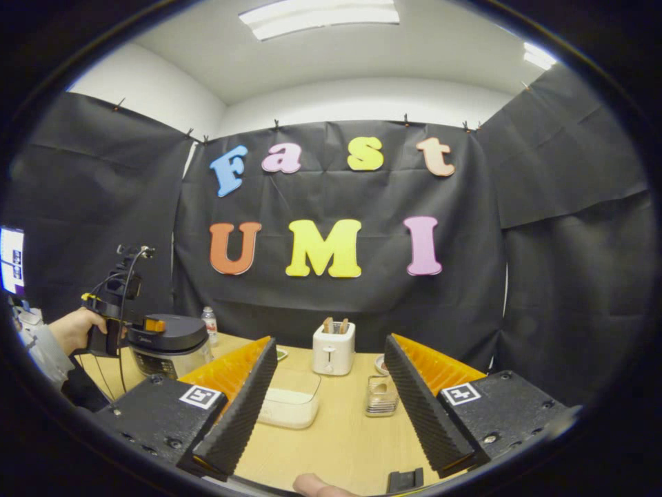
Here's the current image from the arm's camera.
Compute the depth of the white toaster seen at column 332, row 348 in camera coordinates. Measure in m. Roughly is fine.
0.63 m.
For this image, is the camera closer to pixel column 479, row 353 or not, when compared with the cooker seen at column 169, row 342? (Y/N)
N.
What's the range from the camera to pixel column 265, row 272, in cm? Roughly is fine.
106 cm.
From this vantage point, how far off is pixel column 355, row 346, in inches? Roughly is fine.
37 in.
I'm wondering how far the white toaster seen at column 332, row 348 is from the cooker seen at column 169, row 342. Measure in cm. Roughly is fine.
47 cm.
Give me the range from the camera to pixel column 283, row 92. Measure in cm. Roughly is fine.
172 cm.
